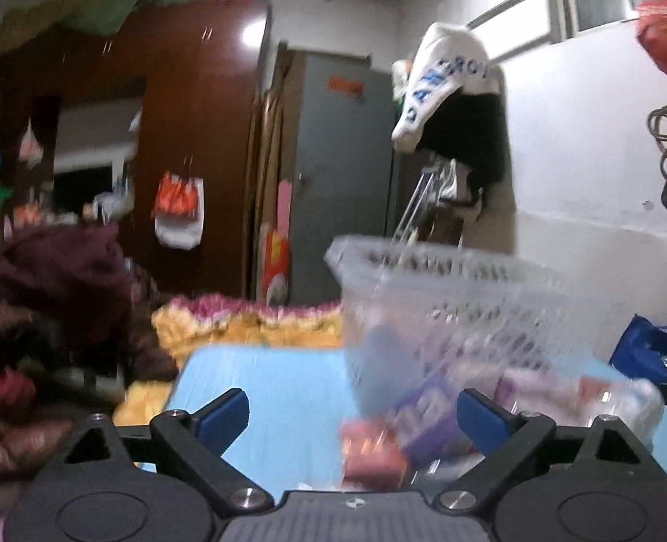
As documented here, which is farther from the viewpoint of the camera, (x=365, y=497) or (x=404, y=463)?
(x=404, y=463)

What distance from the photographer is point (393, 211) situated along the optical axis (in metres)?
2.804

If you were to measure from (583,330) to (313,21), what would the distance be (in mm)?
3243

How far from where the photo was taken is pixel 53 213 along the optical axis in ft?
7.159

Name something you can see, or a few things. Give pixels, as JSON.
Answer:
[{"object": "clear basket", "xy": [447, 298]}]

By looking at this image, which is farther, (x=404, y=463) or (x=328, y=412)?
(x=328, y=412)

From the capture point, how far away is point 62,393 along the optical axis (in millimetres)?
589

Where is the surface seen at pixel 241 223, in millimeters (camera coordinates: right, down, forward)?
(-612, -321, 2306)

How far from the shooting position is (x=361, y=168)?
2708 millimetres

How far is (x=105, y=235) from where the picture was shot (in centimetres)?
81.9

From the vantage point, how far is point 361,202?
9.054 ft

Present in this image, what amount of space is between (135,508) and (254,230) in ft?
8.484

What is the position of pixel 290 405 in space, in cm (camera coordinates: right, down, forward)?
(-3.8, 11.5, 28.9)

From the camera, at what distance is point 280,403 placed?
0.951 ft

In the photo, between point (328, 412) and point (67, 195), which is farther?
point (67, 195)

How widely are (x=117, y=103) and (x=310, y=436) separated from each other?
318.0cm

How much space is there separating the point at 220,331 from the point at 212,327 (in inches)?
1.20

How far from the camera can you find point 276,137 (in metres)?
2.612
